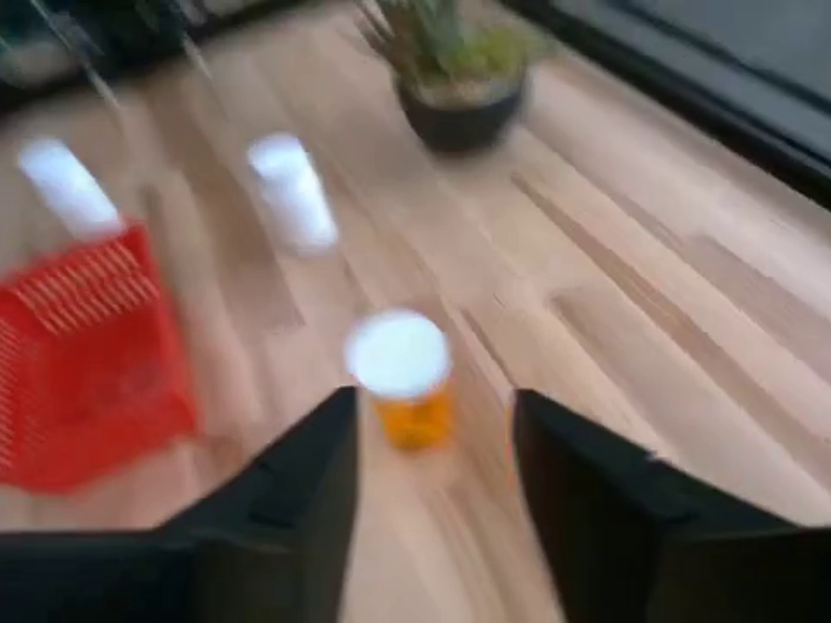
[INFO] the white cap at (399, 353) camera range: 25 cm
[INFO] forward distance from fingertips along the approach axis to the white bottle at (289, 184): 27 cm
[INFO] the basket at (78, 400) approach-axis distance ahead of gripper: 21 cm
[INFO] the basket side relative to gripper (left/right): Left
[INFO] alignment offset from the gripper axis to the white bottle at (289, 184): 7 cm to the left, 1 cm up
